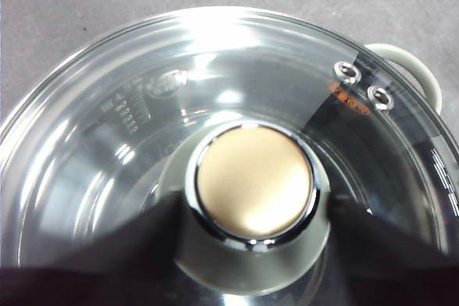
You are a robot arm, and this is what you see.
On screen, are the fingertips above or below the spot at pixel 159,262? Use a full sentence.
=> The fingertips appear above the spot at pixel 159,262 in the picture.
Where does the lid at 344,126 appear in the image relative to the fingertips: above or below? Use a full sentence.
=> The lid at 344,126 appears above the fingertips in the image.
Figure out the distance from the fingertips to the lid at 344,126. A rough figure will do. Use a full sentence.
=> The straight-line distance between the gripper tips and the lid at 344,126 is 10 cm.
